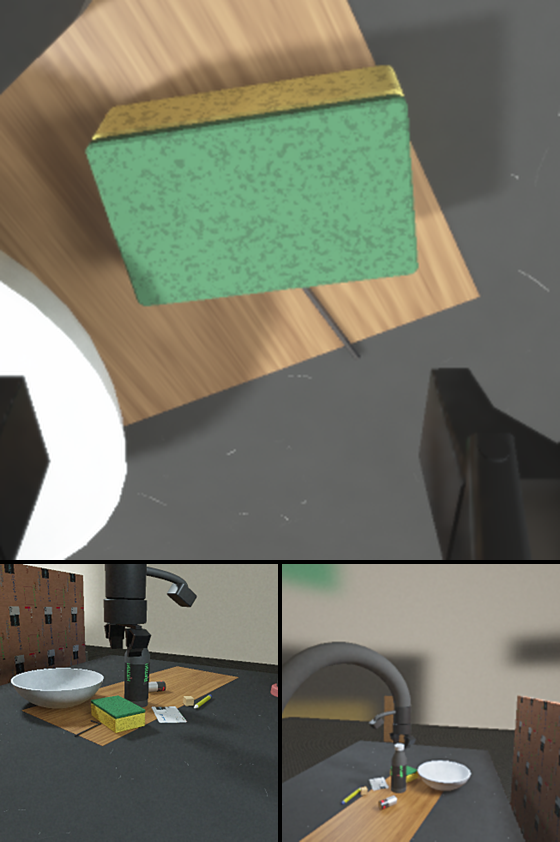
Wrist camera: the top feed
Operator: How far does the hand have to reach forward to get level with the hex key at column 331, row 322?
Robot: 125 millimetres
Operator: am i left of the hex key at column 331, row 322
True or false?
Robot: true
Operator: How far should the hand move laterally to line up with the sponge at column 260, row 187?
Robot: right: 4 millimetres
Operator: Distance the end effector must still advance to draw even with the sponge at column 260, row 187?
Robot: 97 millimetres
